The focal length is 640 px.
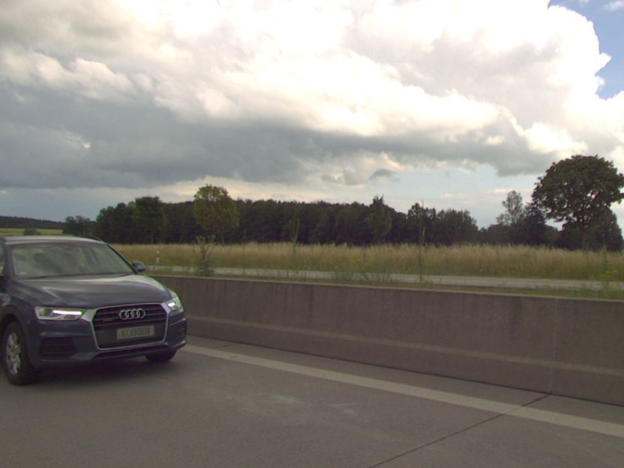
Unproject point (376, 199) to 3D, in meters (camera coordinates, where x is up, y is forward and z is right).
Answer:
(2.65, 50.06, 5.21)

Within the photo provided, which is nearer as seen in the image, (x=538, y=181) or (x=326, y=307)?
(x=326, y=307)

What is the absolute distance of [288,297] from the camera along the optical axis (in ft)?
29.2

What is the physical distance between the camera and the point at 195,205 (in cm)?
6563

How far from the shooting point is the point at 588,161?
3645cm

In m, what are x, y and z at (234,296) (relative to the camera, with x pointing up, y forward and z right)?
(-0.92, 9.85, -1.14)

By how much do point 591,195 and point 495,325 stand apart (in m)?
32.8

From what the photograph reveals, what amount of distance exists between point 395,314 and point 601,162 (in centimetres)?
3319

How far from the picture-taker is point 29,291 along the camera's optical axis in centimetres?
988

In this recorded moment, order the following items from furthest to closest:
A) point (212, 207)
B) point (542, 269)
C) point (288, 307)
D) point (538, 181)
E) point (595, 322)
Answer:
point (212, 207) > point (538, 181) > point (542, 269) > point (288, 307) > point (595, 322)

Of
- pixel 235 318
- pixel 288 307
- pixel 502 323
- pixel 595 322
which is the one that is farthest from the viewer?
pixel 235 318

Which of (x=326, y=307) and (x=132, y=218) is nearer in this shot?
(x=326, y=307)

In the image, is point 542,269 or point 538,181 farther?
point 538,181

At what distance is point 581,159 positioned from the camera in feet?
121

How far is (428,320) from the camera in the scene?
6.99m

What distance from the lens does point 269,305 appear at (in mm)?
9184

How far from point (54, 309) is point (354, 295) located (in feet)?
15.5

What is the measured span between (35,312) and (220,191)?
57.5 metres

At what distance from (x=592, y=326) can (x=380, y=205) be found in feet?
147

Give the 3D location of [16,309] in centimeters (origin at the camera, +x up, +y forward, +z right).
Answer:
(-105, 970, -417)

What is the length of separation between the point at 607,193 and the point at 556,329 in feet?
106

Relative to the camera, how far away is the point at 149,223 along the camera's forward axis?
75832 mm

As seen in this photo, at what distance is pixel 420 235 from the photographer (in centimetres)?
746
